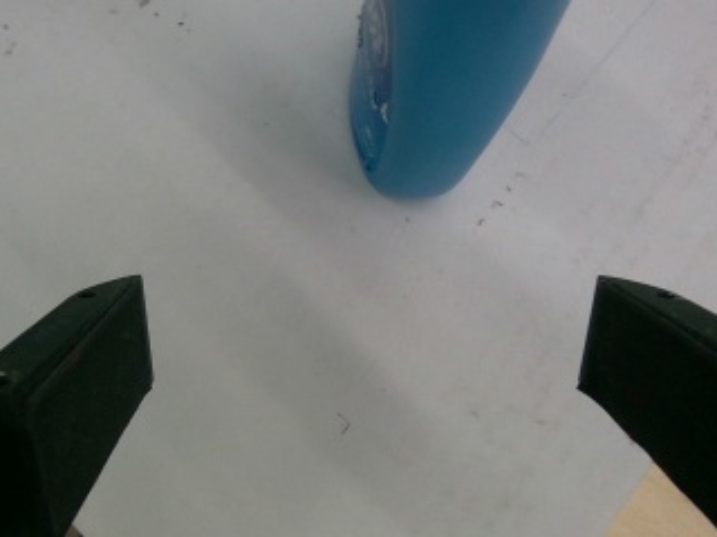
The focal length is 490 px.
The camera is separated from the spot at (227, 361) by 0.199 m.
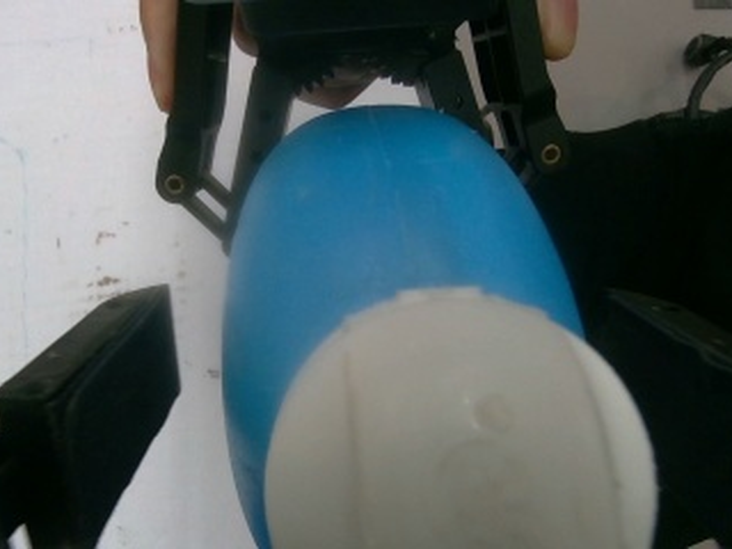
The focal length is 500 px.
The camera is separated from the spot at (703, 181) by 0.437 m.
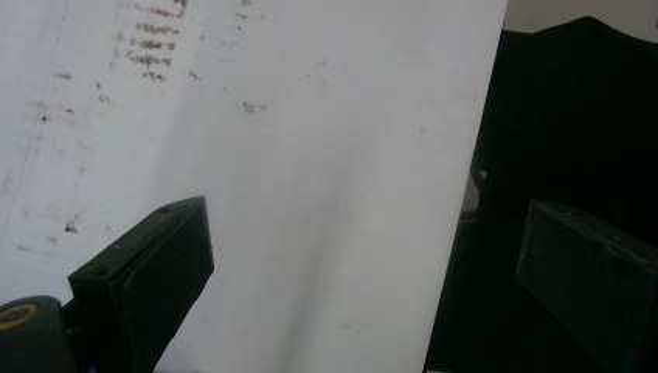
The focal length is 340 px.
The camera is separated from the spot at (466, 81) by 0.243 m.
